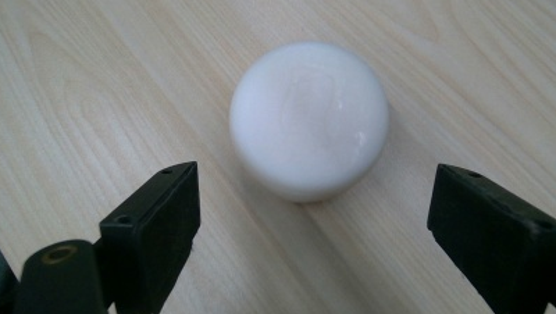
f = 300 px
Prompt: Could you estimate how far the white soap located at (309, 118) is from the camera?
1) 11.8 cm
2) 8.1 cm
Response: 1) 11.8 cm

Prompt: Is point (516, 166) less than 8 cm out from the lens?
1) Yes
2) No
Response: 2) No

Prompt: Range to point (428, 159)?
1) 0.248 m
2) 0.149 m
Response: 2) 0.149 m

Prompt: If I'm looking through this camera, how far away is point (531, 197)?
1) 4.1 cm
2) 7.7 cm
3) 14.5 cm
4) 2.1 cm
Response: 3) 14.5 cm

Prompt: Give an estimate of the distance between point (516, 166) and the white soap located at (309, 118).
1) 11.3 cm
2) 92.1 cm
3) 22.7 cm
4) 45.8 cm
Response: 1) 11.3 cm

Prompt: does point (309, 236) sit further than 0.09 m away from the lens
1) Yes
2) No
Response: 1) Yes

